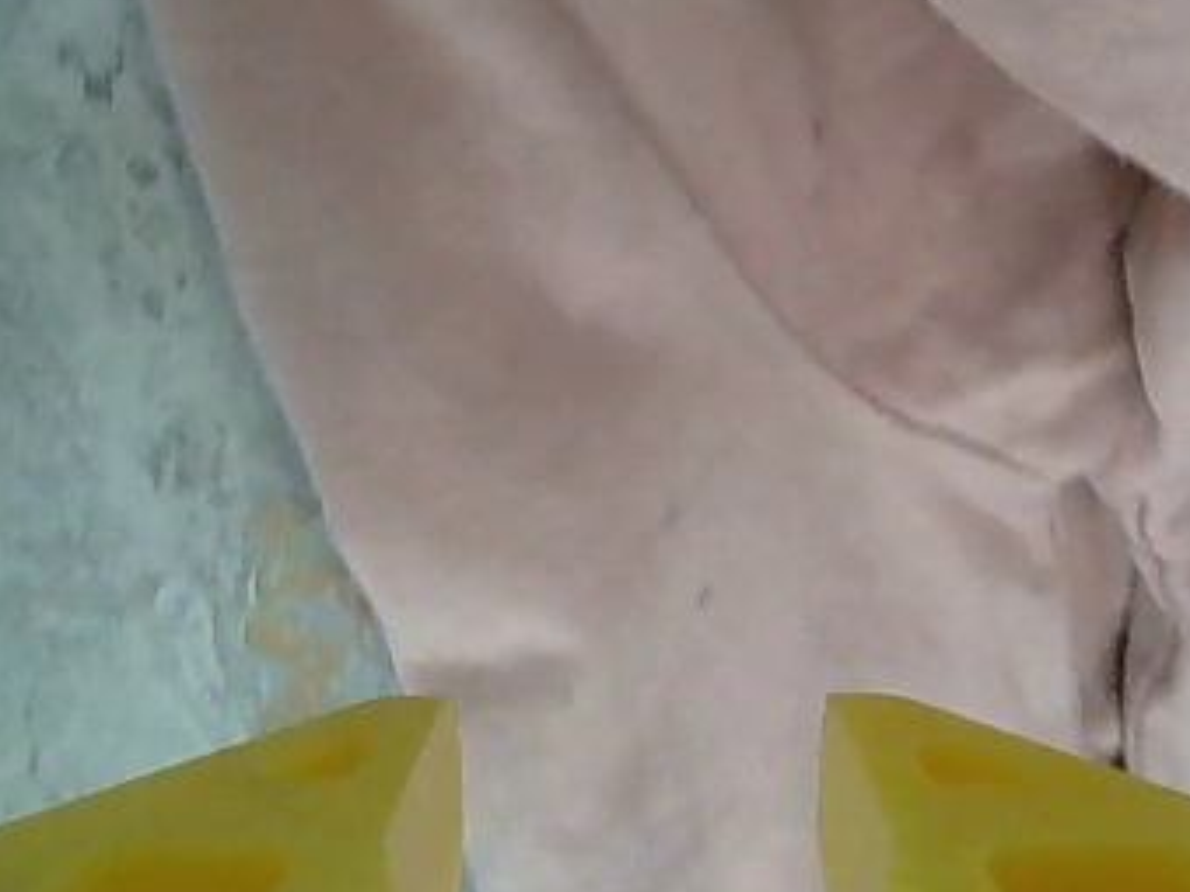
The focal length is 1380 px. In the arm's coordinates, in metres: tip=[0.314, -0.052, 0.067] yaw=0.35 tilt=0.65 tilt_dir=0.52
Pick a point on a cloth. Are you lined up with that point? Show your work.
Cloth: at (971, 131)
Going straight down, the gripper lands at: (334, 492)
Error right in the image ≈ 0.084 m
Error up in the image ≈ 0.023 m
Image right, in the arm's axes = (cos(yaw), sin(yaw)) = (cos(0.35), sin(0.35)) = (0.939, 0.343)
Image up, in the arm's axes = (-sin(yaw), cos(yaw)) = (-0.343, 0.939)
Move = error right · image right + error up · image up = 0.084 · (0.939, 0.343) + 0.023 · (-0.343, 0.939) = (0.071, 0.050) m
Goal = tip + move = (0.314, -0.052) + (0.071, 0.050) = (0.385, -0.002) m
Length of the move = √(0.071² + 0.050²) = 0.087 m
Lined up (within 0.02 m)? 0.087 ≥ 0.02, so no
